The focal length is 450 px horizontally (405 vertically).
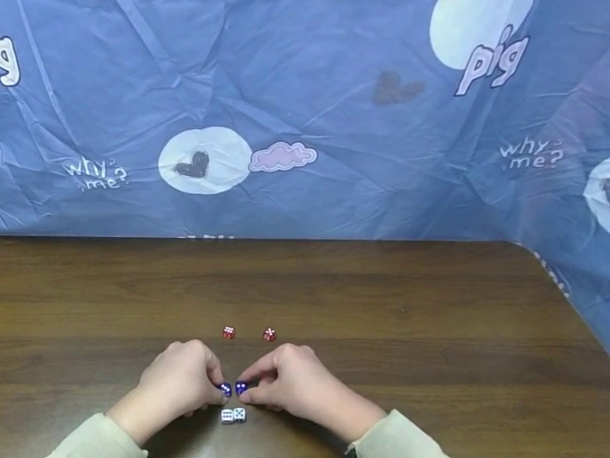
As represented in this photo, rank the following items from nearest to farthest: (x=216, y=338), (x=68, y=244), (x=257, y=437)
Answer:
(x=257, y=437)
(x=216, y=338)
(x=68, y=244)

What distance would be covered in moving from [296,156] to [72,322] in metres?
0.402

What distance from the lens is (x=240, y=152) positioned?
592 mm

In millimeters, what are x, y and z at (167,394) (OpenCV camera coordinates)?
(-133, 179, 416)

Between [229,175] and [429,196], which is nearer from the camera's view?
[229,175]

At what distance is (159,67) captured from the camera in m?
0.466

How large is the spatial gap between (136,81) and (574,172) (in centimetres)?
61.6

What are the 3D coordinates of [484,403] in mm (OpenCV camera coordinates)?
(219, 241, 606)

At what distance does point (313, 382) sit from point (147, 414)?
0.576ft

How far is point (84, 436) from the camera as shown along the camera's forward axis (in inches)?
14.04

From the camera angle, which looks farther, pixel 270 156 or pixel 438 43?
pixel 270 156

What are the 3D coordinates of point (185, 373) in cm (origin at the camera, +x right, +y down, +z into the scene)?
(-12.2, 16.6, 44.6)

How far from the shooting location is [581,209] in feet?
2.430

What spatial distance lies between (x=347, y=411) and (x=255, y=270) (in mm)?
315

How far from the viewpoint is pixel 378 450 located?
1.394 ft

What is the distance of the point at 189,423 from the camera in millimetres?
507

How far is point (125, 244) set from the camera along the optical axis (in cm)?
71.9

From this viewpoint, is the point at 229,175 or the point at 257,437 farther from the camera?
the point at 229,175

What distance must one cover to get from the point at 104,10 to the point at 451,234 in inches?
25.53

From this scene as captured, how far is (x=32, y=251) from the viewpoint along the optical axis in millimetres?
662

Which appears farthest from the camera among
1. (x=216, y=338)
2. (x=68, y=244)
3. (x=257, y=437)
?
(x=68, y=244)

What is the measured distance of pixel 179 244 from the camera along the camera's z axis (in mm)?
740

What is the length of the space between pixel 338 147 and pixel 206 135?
0.182 metres
